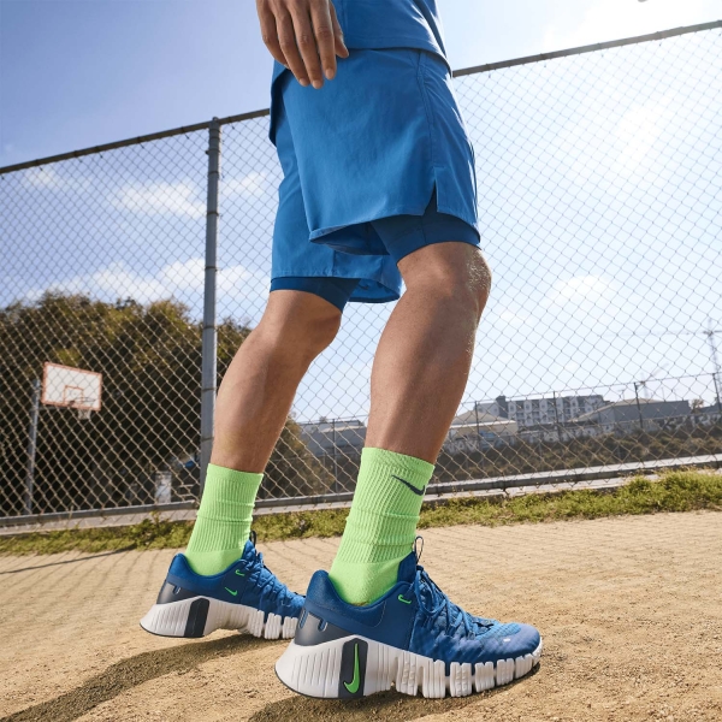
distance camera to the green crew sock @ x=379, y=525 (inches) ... 34
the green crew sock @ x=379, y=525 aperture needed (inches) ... 3
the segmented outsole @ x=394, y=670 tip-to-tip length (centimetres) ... 27
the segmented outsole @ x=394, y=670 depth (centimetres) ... 82
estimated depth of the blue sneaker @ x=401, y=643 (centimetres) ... 83
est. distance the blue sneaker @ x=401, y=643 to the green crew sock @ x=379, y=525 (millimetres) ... 127
